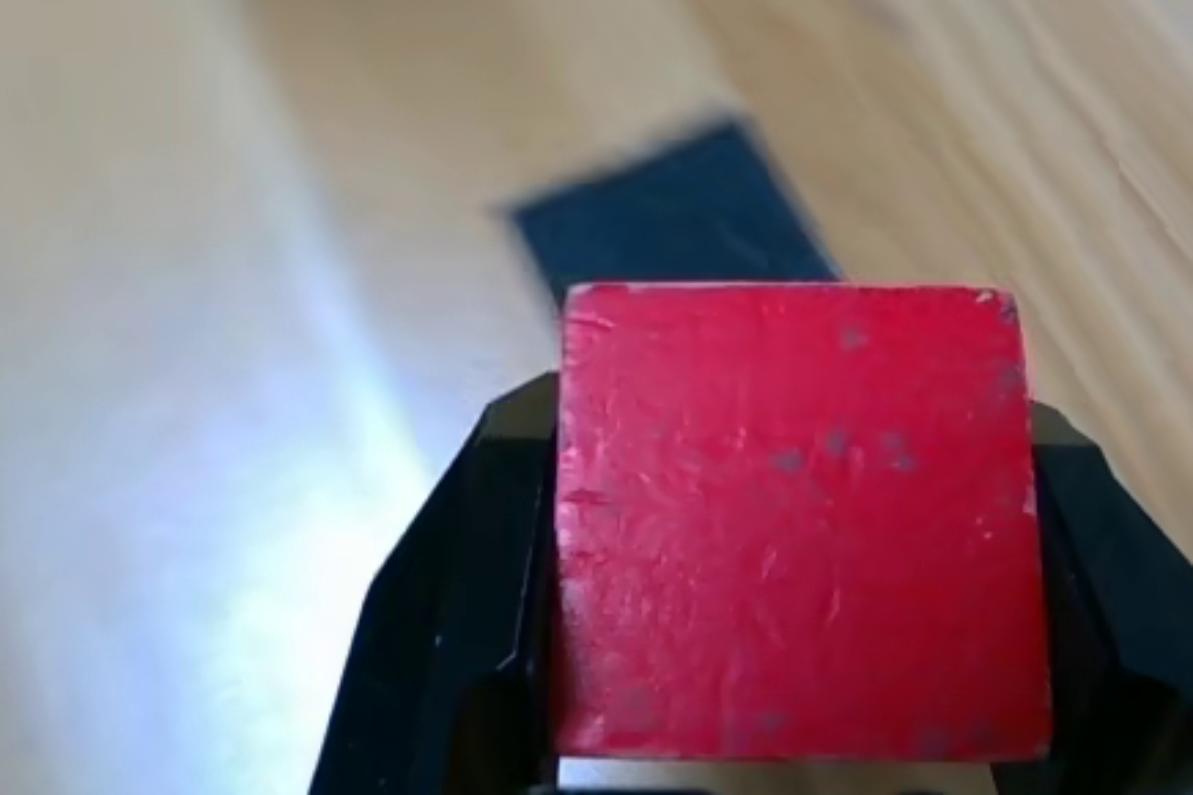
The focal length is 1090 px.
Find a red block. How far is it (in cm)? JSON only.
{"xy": [799, 522], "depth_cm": 9.7}
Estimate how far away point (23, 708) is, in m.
0.167
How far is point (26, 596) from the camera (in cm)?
17.3
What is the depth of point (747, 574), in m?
0.095
